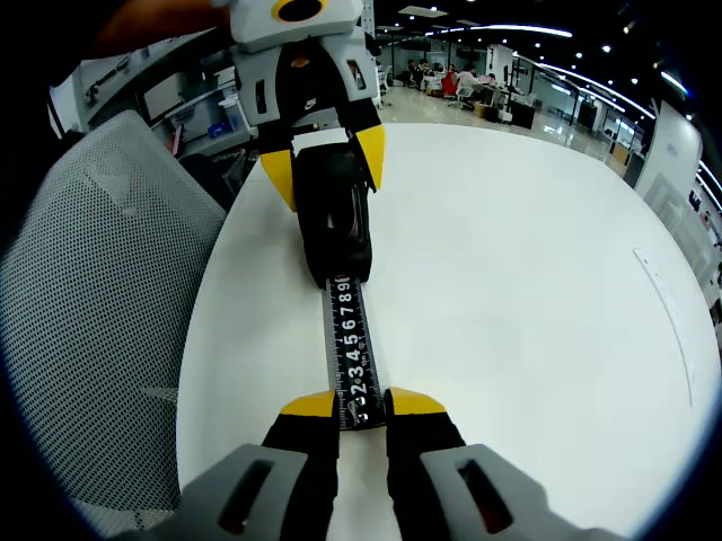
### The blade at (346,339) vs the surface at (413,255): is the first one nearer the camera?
yes

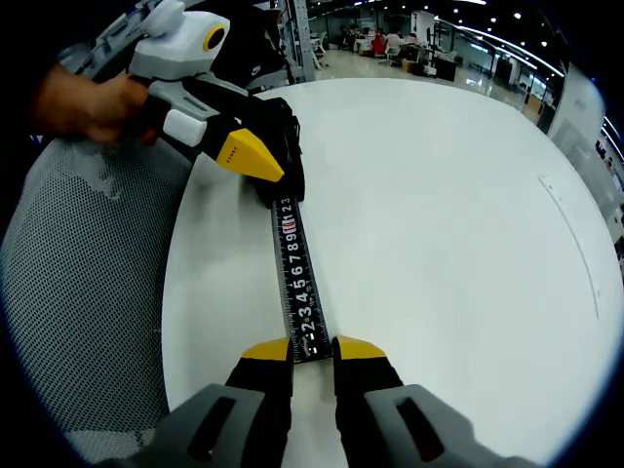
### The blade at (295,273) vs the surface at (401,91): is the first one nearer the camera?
yes

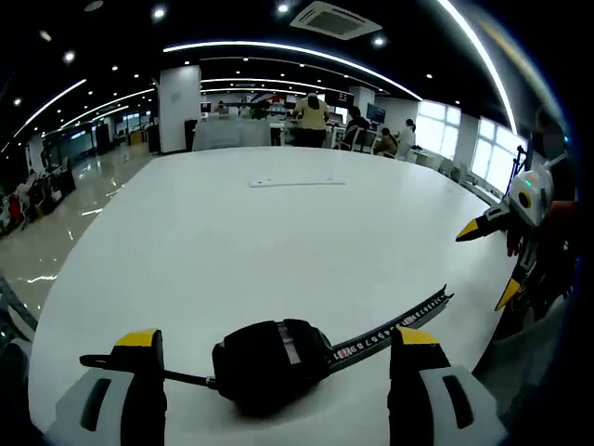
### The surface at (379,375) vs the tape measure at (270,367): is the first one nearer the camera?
no

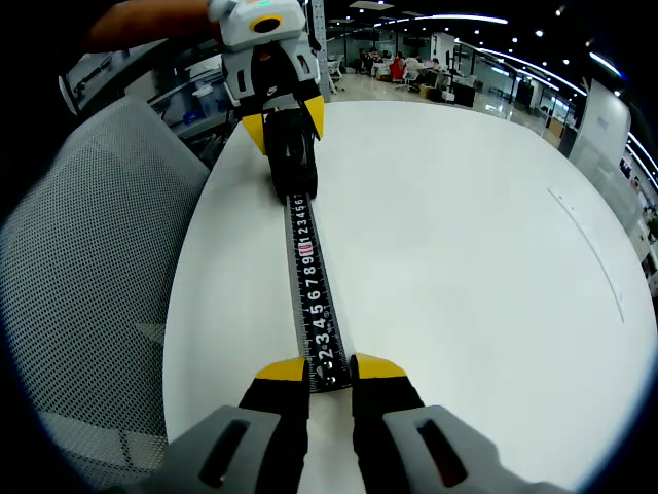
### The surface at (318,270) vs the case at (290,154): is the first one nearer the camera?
yes

